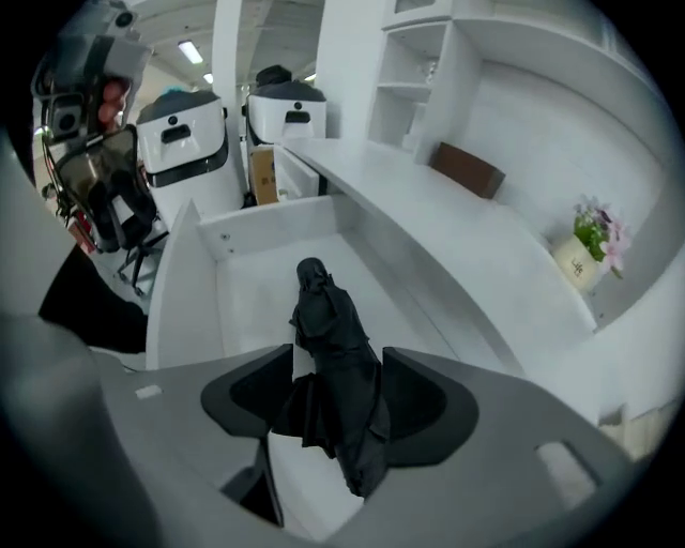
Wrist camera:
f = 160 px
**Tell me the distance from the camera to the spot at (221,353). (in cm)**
16.7cm

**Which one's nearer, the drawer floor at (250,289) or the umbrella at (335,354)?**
The umbrella

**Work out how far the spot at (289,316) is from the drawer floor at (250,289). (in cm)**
8.1cm

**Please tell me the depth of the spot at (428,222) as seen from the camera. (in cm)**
18.3cm

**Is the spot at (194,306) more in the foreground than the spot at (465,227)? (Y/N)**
Y

